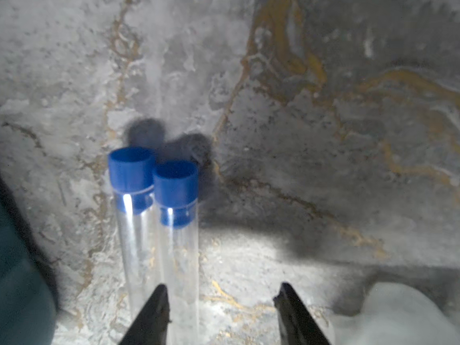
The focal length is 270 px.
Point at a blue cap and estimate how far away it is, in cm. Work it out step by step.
Location: (132, 160)
Edge pixels: (130, 146), (133, 192)
Span in the image = √((133 - 130)² + (192 - 146)²) = 46 px
Actual span ≈ 1.5 cm
Depth = focal length × actual span / span in the image = 270 × 1.5 / 46 = 8.8 cm
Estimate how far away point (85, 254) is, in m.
0.121
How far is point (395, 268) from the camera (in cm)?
10.1
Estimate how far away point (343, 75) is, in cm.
8.2
